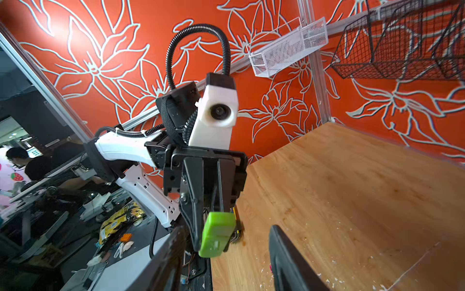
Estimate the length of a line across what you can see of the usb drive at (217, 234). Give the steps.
Real span ≈ 2.1 cm
Edge pixels: (202, 230), (230, 239)
Span in pixels = √((230 - 202)² + (239 - 230)²) = 29 px
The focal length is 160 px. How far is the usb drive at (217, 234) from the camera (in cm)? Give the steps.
Distance = focal length · real span / span in pixels = 160 · 2.1 / 29 = 11.6 cm
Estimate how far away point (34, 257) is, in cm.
210.9
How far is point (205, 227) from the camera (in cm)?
11.4
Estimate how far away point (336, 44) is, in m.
0.63
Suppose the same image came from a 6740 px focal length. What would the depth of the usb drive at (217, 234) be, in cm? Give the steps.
Distance = focal length · real span / span in pixels = 6740 · 2.1 / 29 = 488.1 cm
